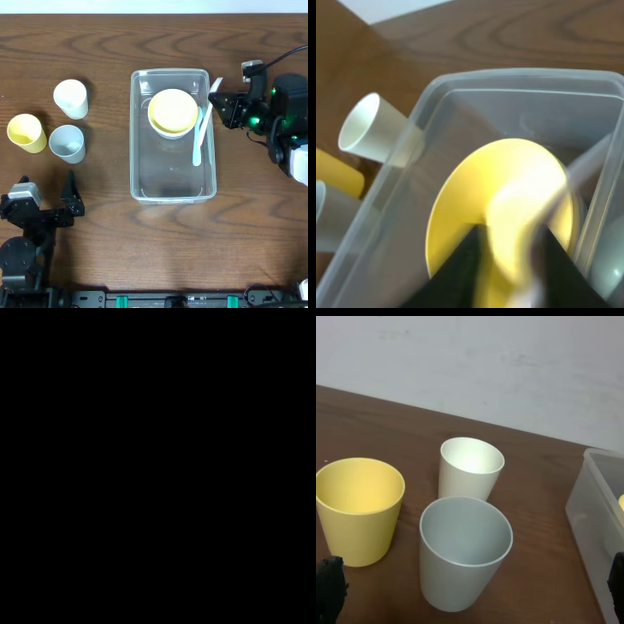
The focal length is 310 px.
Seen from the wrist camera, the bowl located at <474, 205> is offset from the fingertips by 28 mm left.
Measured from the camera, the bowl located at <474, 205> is 247 mm away.
